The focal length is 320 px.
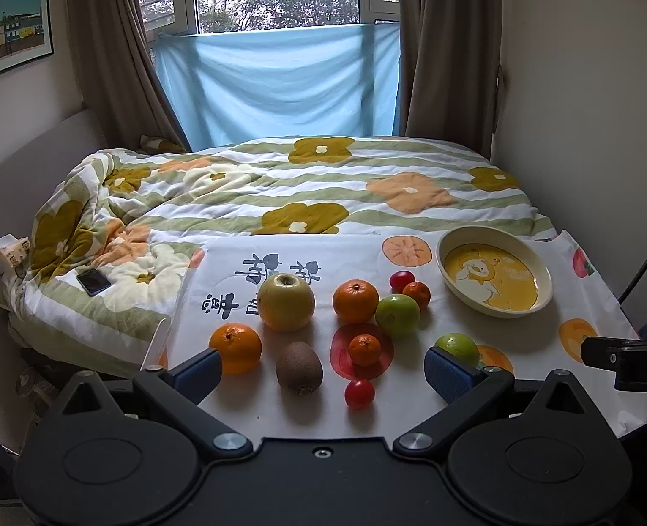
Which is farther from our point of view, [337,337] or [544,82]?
[544,82]

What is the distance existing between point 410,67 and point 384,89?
8.44 inches

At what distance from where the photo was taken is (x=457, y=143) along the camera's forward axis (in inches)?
60.09

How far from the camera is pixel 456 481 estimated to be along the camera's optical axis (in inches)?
1.77

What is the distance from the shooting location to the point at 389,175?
1.12 metres

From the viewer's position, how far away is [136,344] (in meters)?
0.63

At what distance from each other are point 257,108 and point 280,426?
5.449 ft

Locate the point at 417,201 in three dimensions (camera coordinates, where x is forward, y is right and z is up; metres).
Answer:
(0.980, 0.303, 0.200)

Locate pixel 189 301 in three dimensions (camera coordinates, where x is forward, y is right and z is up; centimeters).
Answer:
(43.4, -19.8, -5.5)

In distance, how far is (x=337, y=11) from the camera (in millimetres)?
1247

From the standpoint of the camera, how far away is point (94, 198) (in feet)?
2.91

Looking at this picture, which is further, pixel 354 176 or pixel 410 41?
pixel 410 41

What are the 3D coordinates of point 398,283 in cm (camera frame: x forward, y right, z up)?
(43.3, 10.5, -2.8)

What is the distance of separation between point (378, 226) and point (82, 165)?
3.446 ft

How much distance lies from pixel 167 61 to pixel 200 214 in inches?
43.17

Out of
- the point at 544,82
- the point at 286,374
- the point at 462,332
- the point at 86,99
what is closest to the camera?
the point at 286,374

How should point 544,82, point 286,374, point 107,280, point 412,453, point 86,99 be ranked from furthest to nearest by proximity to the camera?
point 86,99 > point 544,82 > point 107,280 > point 286,374 > point 412,453

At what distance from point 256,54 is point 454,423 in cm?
177.9

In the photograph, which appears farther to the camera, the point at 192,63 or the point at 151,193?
the point at 192,63

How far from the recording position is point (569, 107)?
2.637ft

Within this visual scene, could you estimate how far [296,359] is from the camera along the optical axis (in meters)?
0.32

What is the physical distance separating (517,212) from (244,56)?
148.6 centimetres

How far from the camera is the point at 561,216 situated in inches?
38.52
